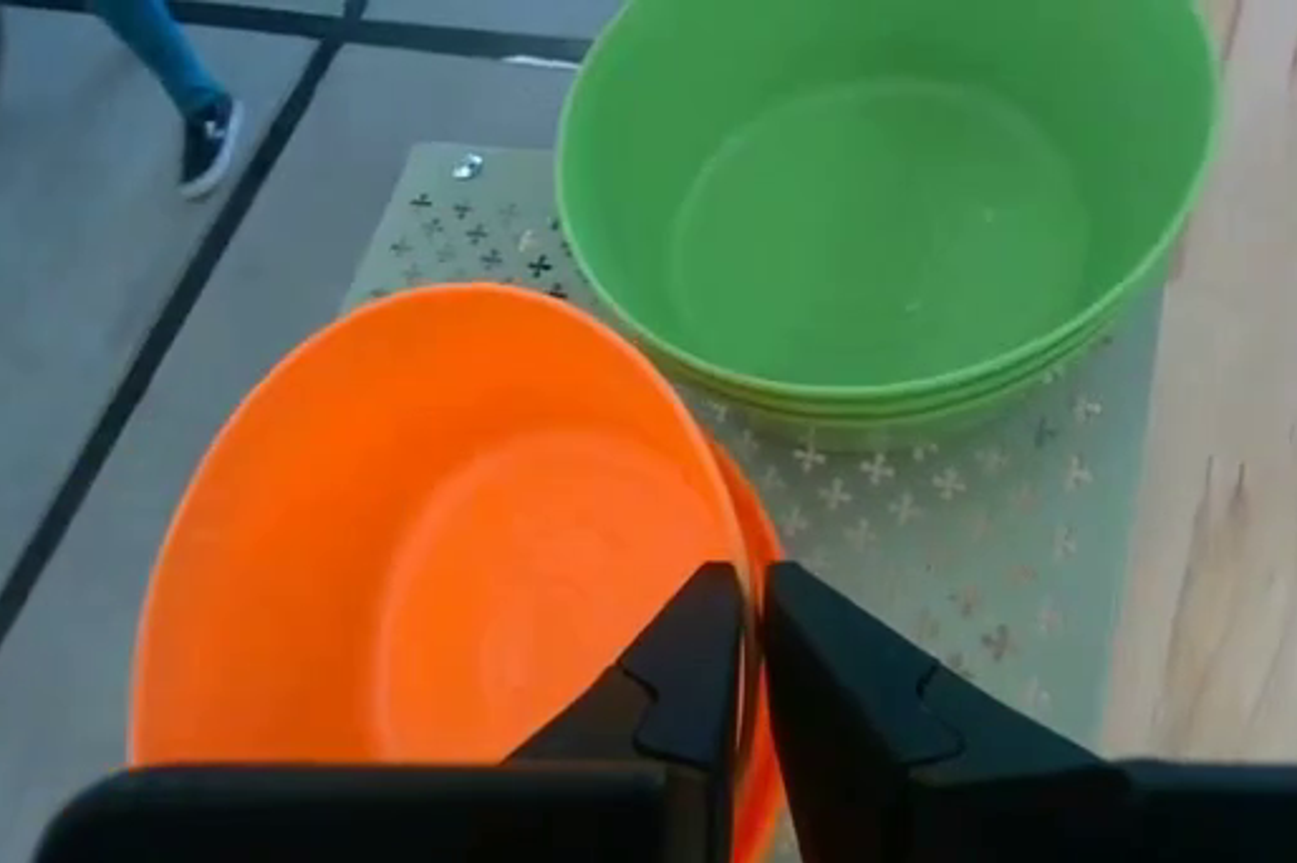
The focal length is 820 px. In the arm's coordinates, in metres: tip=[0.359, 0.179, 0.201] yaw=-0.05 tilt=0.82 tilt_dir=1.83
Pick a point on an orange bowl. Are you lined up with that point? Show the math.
Orange bowl: pixel (435, 581)
Where the gripper would land if lowered vertically: (893, 746)
Offset right in the picture ≈ -0.067 m
Offset up in the picture ≈ 0.016 m
Picture right, in the arm's axes = (cos(yaw), sin(yaw)) = (cos(-0.05), sin(-0.05)) = (0.999, -0.050)
Picture up, in the arm's axes = (-sin(yaw), cos(yaw)) = (0.050, 0.999)
Move = offset right * picture right + offset up * picture up = -0.067 * (0.999, -0.050) + 0.016 * (0.050, 0.999) = (-0.066, 0.019) m
Target = tip + move = (0.359, 0.179) + (-0.066, 0.019) = (0.293, 0.198) m
Distance to move = sqrt((-0.066)^2 + 0.019^2) = 0.069 m
Lined up (within 0.02 m)? 0.069 >= 0.02, so no
